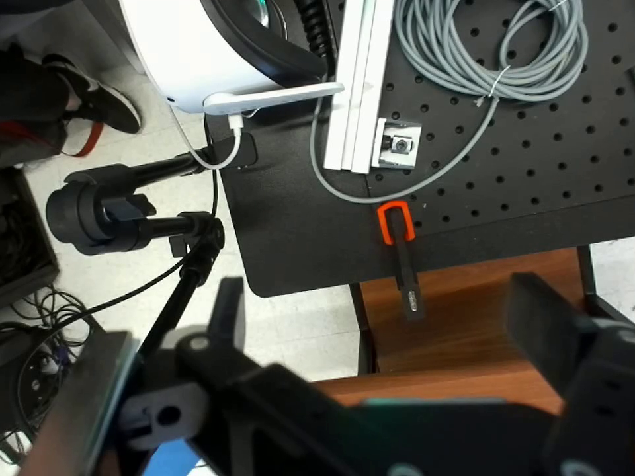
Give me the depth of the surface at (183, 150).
About 125.7cm

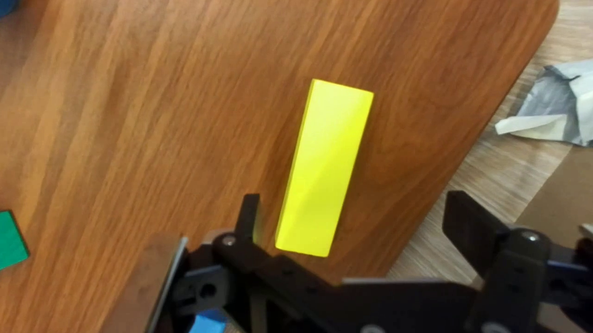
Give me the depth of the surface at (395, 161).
About 18.8cm

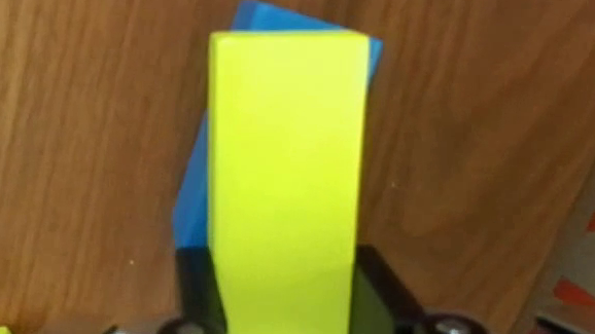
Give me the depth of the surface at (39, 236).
About 19.7cm

